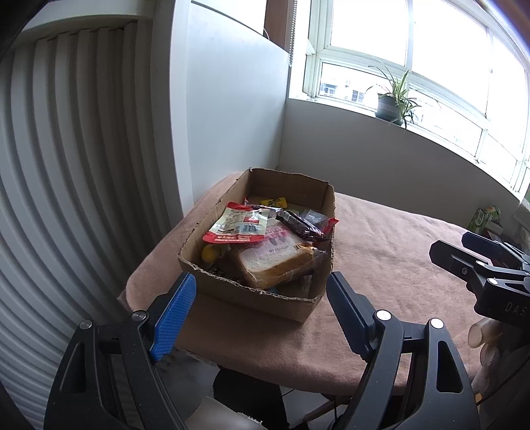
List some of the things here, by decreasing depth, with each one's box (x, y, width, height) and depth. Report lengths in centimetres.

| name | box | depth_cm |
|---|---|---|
| potted green plant | [370, 64, 50, 64] | 63.0 |
| cardboard box | [179, 168, 156, 154] | 38.6 |
| yellow snack packet | [260, 197, 28, 12] | 38.1 |
| red white snack packet | [203, 202, 66, 41] | 26.9 |
| yellow fruit | [201, 244, 21, 20] | 25.6 |
| packaged sliced bread | [231, 219, 95, 70] | 21.8 |

